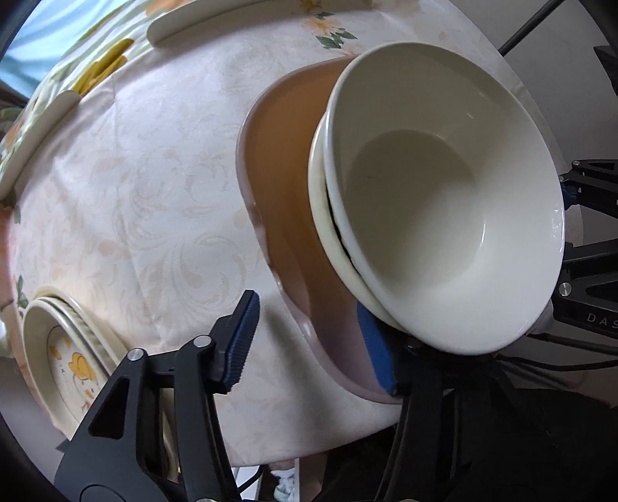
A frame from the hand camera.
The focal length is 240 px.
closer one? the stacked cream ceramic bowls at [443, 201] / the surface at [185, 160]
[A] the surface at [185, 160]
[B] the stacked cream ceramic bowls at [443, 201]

B

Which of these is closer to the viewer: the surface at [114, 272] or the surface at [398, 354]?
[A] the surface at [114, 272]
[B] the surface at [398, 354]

B

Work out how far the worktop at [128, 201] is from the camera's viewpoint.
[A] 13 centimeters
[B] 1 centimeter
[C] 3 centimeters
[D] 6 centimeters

A

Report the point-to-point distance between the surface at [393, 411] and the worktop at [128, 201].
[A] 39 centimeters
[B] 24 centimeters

B

